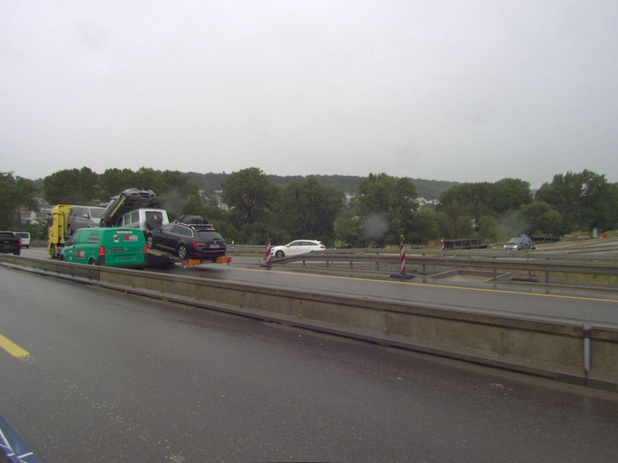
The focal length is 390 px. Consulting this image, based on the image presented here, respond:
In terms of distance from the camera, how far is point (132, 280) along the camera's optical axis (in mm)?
10004

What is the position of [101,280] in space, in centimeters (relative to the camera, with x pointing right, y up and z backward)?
(-614, -142, -1127)

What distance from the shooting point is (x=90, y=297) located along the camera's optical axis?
947 cm

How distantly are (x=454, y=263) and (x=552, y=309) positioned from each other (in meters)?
3.11

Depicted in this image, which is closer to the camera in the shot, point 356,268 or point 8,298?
point 8,298

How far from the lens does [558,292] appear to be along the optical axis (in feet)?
34.9

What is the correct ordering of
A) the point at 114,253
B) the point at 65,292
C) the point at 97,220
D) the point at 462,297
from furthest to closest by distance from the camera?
the point at 97,220, the point at 114,253, the point at 65,292, the point at 462,297

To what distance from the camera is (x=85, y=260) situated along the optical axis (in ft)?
47.9

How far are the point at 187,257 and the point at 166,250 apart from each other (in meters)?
1.72

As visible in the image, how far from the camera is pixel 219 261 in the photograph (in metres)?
16.4

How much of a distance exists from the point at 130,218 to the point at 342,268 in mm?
11235

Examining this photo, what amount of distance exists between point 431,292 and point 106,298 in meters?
9.11

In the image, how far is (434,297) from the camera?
937cm

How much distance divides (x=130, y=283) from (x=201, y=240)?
5548 millimetres

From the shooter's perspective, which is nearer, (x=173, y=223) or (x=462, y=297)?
(x=462, y=297)

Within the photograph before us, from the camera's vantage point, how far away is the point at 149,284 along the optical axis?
9406 mm

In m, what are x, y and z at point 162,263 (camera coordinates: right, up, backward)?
(-6.38, -1.35, -16.67)

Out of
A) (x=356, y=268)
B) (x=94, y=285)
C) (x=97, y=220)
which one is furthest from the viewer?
(x=97, y=220)

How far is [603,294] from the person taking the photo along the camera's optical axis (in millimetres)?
10051

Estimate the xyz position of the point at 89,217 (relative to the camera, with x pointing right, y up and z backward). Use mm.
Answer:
(-13046, 784, -22525)

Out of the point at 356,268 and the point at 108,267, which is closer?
the point at 108,267

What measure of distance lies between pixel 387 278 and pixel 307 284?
11.5 feet

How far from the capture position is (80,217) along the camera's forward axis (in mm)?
24578
